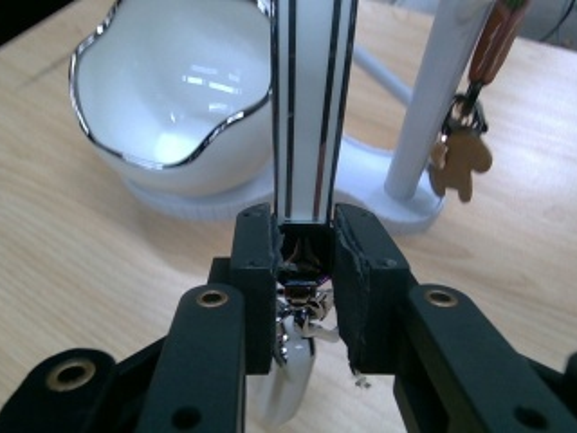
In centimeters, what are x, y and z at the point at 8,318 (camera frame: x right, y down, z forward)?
(-16.8, 6.1, 22.5)

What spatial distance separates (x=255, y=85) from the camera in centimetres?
24.8

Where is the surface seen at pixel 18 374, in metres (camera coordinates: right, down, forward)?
(-0.148, 0.087, 0.207)

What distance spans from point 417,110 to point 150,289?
0.18 m

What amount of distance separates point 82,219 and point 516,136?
322 millimetres

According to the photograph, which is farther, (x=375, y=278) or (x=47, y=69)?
(x=47, y=69)

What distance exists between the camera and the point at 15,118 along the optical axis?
32.3 centimetres

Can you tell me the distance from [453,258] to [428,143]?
75 mm

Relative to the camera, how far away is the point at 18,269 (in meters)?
0.24

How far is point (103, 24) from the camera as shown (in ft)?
0.77

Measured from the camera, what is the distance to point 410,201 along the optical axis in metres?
0.25

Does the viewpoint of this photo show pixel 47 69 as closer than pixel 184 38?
No

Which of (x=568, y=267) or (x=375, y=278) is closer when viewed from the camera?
(x=375, y=278)

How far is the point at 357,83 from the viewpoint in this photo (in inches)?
13.20

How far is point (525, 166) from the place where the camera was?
282 mm

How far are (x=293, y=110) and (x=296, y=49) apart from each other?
12 mm

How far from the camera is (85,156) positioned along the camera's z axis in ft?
0.98
